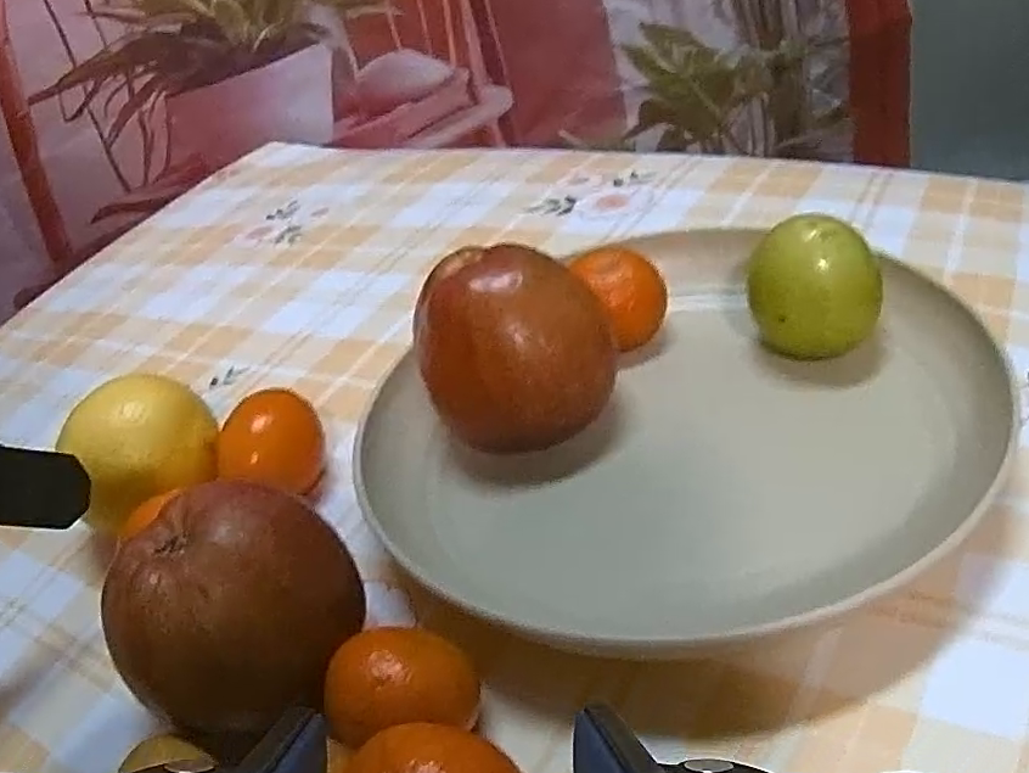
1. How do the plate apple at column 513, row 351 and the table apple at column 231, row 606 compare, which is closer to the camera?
Looks like the table apple.
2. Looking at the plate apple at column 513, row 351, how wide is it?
Just about 6.0 cm.
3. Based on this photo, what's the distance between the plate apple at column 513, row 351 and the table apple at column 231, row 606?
Just about 10.9 cm.
